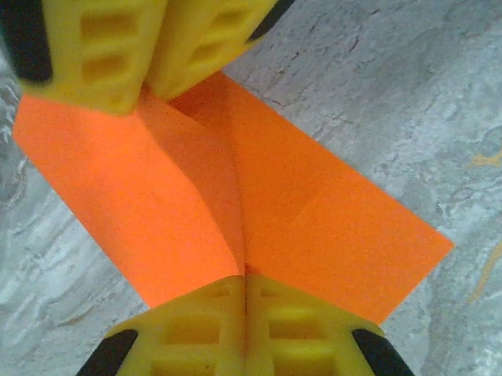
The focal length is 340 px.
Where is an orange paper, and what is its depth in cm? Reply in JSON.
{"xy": [166, 182], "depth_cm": 13.9}
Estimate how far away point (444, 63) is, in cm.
10.8
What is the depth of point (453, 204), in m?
0.104
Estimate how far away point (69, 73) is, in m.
0.061
